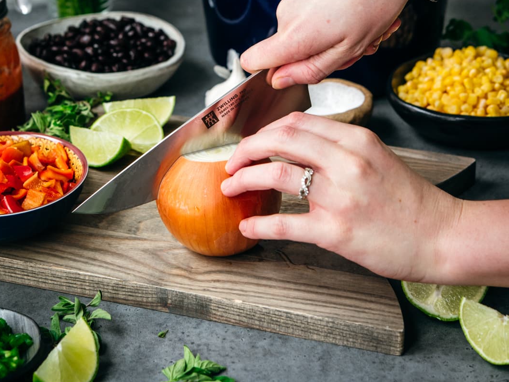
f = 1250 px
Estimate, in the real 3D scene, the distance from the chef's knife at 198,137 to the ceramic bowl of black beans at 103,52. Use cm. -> 24.1 cm
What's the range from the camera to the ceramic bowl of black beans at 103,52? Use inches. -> 44.9 in
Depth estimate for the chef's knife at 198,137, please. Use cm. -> 92.4 cm
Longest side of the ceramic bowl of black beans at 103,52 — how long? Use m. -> 0.149 m
